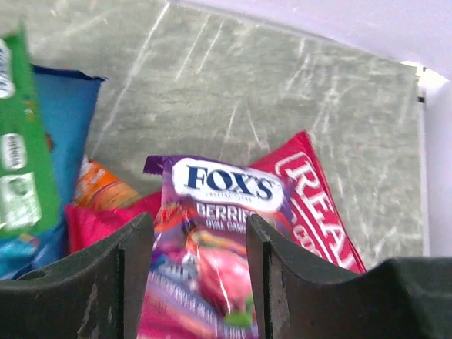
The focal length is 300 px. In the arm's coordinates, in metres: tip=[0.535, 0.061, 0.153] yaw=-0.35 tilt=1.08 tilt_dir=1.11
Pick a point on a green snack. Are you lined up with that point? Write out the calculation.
Green snack: pixel (8, 189)
Where the gripper would land, going straight down: (186, 223)
Offset right in the image: about -0.100 m
Offset up in the image: about 0.014 m
Image right, in the arm's axes = (cos(yaw), sin(yaw)) = (cos(-0.35), sin(-0.35)) = (0.939, -0.343)
Image up, in the arm's axes = (-sin(yaw), cos(yaw)) = (0.343, 0.939)
Move = offset right * image right + offset up * image up = -0.100 * (0.939, -0.343) + 0.014 * (0.343, 0.939) = (-0.089, 0.047) m
New position = tip + move = (0.535, 0.061) + (-0.089, 0.047) = (0.446, 0.108) m
Length of the move = sqrt((-0.089)^2 + 0.047^2) = 0.101 m
Lined up (within 0.02 m)? 0.101 >= 0.02, so no
